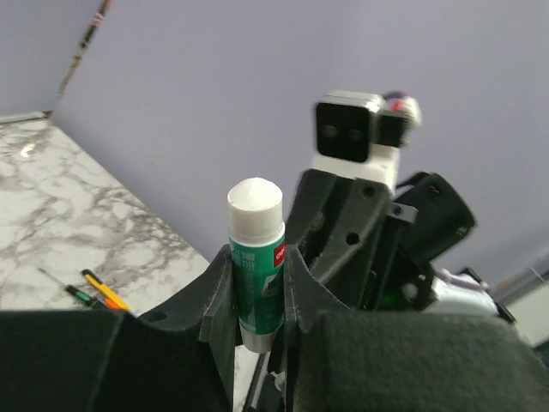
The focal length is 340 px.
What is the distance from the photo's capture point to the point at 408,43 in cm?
61.9

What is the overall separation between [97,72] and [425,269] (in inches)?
31.67

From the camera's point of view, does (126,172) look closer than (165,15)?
No

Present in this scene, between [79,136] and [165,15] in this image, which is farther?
[79,136]

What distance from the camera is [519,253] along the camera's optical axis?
2.361 feet

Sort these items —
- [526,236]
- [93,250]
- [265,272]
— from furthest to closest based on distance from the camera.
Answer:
[526,236]
[93,250]
[265,272]

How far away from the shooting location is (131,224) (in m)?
0.730

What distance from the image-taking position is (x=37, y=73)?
0.699 meters

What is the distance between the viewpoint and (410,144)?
0.685m

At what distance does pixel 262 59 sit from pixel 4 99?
0.533 meters

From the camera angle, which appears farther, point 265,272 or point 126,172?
point 126,172

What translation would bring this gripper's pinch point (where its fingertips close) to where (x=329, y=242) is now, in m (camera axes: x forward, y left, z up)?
(0.037, -0.036, 0.001)

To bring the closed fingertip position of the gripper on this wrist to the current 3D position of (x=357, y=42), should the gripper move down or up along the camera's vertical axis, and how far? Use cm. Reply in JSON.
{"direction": "up", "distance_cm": 33.8}

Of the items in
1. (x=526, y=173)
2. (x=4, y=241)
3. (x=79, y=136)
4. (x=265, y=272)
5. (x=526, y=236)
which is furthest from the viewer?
(x=79, y=136)

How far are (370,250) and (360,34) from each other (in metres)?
0.568

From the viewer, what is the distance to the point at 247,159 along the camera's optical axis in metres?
0.759

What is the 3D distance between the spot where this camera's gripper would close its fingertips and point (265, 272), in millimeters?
41

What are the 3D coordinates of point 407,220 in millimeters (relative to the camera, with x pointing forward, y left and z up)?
(208, -80, -6)

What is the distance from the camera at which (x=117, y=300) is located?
1.863 feet

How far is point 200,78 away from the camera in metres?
0.719

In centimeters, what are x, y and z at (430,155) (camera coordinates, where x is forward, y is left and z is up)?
(68.5, -31.3, 11.1)

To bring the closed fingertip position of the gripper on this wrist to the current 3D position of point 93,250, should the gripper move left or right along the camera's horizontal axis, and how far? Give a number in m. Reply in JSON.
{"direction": "left", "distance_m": 0.332}

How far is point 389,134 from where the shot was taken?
220 mm

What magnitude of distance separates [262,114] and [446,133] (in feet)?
1.230

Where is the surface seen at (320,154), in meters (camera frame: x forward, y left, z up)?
(0.244, -0.031, 0.040)

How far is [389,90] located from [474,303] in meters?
0.427

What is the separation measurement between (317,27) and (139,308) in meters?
0.621
